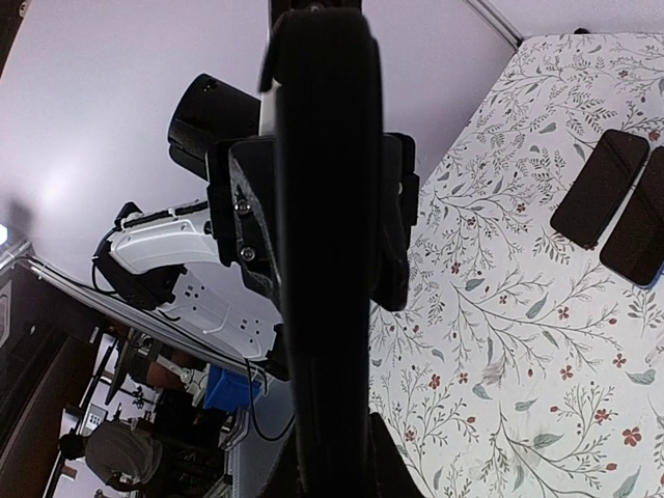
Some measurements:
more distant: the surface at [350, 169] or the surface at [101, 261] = surface at [101, 261]
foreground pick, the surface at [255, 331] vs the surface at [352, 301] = surface at [352, 301]
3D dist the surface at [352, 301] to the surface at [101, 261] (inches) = 16.6
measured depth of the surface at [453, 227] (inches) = 20.9
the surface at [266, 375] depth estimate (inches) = 34.9
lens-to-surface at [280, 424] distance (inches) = 27.2
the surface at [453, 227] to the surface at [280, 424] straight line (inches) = 21.0
